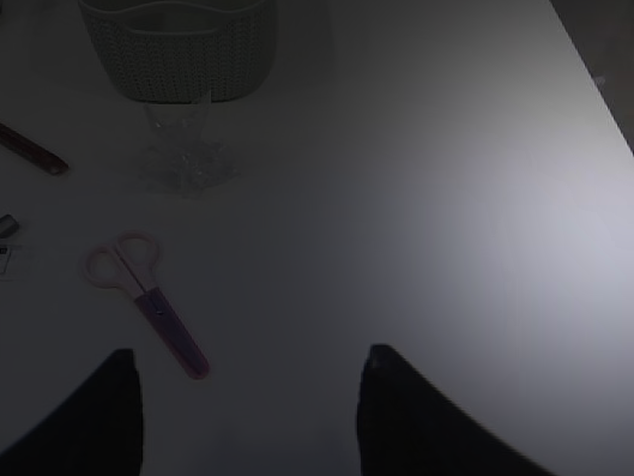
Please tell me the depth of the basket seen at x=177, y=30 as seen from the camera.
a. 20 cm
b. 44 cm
b.
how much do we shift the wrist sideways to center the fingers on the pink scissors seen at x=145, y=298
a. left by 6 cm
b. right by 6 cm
a.
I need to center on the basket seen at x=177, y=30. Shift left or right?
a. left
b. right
a.
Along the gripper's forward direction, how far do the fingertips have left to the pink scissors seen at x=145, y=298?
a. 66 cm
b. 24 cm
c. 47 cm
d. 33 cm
b.
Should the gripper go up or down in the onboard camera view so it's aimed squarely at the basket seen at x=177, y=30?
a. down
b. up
b.
